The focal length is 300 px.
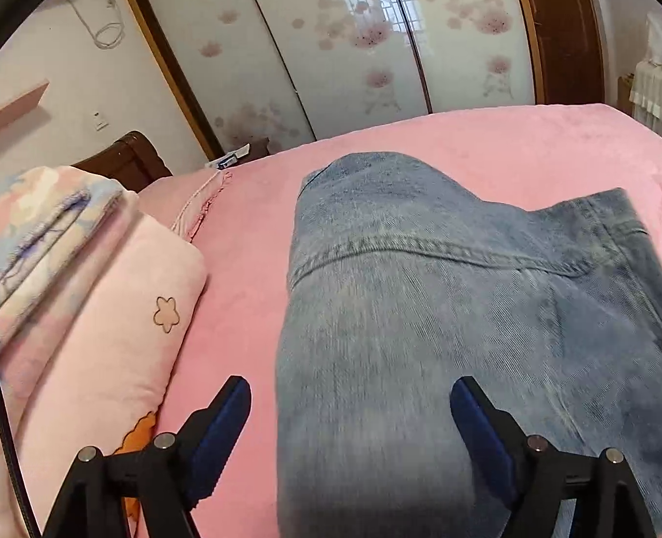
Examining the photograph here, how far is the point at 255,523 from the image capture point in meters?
0.221

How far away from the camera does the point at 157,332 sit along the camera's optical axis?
1.392ft

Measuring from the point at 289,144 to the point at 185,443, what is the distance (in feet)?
6.008

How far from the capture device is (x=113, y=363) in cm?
33.1

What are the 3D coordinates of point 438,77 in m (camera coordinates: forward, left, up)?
(1.306, -0.550, 1.052)

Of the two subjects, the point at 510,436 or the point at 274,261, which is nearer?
the point at 510,436

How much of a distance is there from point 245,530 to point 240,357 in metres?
0.238

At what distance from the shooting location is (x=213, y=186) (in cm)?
100.3

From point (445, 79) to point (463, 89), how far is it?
11.8cm

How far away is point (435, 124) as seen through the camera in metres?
0.822

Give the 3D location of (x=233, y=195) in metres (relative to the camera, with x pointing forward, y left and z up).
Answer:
(0.915, 0.313, 0.242)

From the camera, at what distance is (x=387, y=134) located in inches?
34.10

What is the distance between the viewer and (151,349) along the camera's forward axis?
0.403 m

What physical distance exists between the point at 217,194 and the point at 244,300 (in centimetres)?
64.9

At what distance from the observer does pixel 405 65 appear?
4.225 ft

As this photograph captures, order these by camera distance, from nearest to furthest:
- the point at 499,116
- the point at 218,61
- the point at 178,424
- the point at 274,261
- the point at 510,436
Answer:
the point at 510,436 → the point at 178,424 → the point at 274,261 → the point at 499,116 → the point at 218,61

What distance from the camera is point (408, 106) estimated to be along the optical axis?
145.0cm

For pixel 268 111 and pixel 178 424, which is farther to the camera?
pixel 268 111

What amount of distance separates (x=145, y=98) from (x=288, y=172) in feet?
3.799

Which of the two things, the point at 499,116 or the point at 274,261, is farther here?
the point at 499,116

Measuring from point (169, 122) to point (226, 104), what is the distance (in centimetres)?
35.6

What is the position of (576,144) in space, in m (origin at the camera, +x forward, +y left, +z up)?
(0.530, -0.618, 0.346)

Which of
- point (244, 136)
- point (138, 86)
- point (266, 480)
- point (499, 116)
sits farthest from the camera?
point (244, 136)
